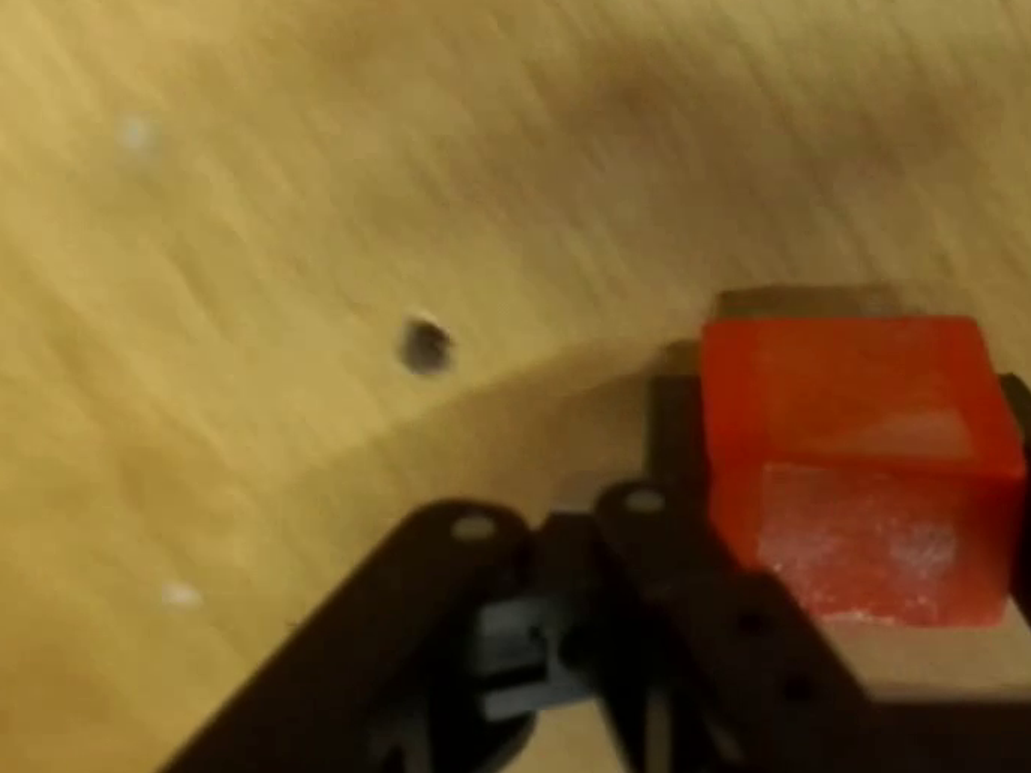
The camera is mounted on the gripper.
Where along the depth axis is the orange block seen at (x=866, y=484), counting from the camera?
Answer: That's 14.0cm.
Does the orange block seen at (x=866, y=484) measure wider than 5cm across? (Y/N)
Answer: N
